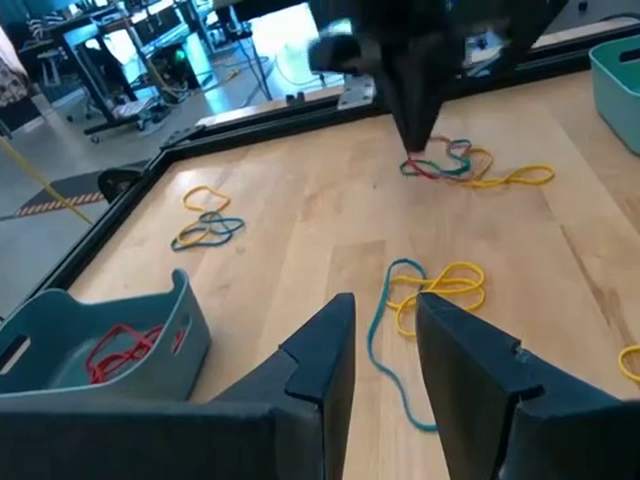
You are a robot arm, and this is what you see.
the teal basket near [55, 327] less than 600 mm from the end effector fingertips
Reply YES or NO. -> YES
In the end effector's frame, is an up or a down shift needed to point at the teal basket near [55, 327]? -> down
